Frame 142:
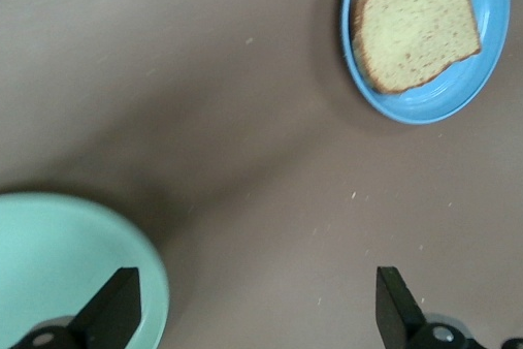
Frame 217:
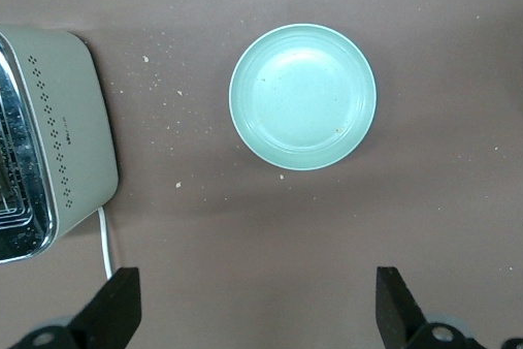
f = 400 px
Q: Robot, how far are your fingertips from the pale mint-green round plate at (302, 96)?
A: The gap is 40.8 centimeters.
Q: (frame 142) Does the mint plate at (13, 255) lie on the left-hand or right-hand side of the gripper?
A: Easy: left.
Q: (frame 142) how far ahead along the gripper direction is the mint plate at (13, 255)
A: Looks like 11.8 centimeters.
